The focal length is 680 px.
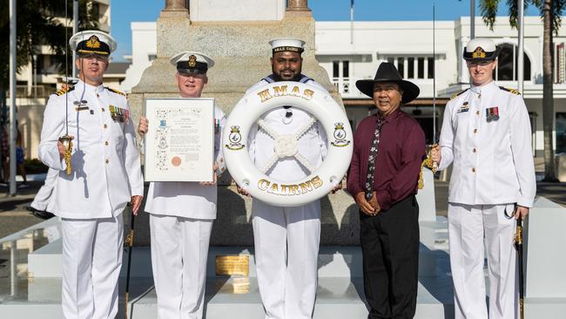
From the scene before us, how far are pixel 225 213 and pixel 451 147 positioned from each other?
2113 mm

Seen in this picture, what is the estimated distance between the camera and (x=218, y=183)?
5559mm

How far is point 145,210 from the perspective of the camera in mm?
4285

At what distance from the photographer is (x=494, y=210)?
4035 millimetres

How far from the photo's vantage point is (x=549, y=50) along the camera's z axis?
63.7ft

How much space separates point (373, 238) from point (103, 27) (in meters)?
48.3

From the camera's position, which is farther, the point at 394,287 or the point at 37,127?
the point at 37,127

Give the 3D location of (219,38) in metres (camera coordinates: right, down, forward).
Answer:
(-0.58, -1.11, 6.29)

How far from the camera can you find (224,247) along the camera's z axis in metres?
5.59

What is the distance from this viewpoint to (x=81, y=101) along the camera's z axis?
13.0 feet

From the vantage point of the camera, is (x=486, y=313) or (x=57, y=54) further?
(x=57, y=54)

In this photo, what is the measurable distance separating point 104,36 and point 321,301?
219 centimetres

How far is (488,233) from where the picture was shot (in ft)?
13.4

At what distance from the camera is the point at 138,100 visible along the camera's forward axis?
5.88 metres

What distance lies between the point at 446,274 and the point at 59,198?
3054 millimetres

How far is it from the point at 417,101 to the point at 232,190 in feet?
83.9

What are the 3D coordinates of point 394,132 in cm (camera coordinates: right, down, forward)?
(66, -16, 407)

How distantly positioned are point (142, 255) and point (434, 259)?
7.56 feet

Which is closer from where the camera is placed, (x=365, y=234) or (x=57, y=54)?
(x=365, y=234)

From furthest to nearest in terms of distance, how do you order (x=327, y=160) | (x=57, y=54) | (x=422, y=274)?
(x=57, y=54) > (x=422, y=274) > (x=327, y=160)

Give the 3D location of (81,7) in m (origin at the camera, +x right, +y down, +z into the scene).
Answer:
(-6.47, -4.88, 21.88)

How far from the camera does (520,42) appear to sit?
17781 millimetres

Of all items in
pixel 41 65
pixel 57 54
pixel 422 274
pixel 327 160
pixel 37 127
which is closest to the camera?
pixel 327 160
